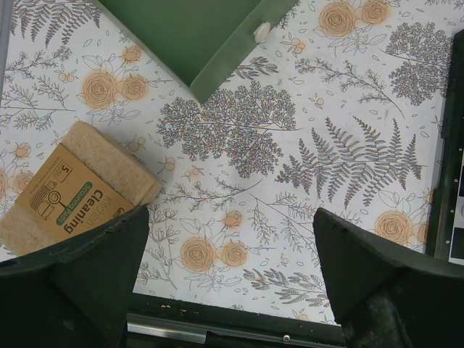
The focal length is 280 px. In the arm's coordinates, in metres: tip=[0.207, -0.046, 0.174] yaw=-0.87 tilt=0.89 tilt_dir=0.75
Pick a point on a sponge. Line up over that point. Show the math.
Sponge: at (77, 189)
Where the gripper would land: (239, 197)
Gap right in the image ~ -0.153 m
Gap up in the image ~ 0.008 m
Image right, in the arm's axes = (cos(yaw), sin(yaw)) = (cos(-0.87), sin(-0.87)) = (0.645, -0.764)
Image up, in the arm's axes = (-sin(yaw), cos(yaw)) = (0.764, 0.645)
Move = gap right * image right + gap up * image up = -0.153 * (0.645, -0.764) + 0.008 * (0.764, 0.645) = (-0.093, 0.122) m
Target = tip + move = (0.207, -0.046) + (-0.093, 0.122) = (0.114, 0.076) m
Length of the move = sqrt((-0.093)**2 + 0.122**2) = 0.153 m
Lined up before the move (within 0.02 m)? 0.153 >= 0.02, so no
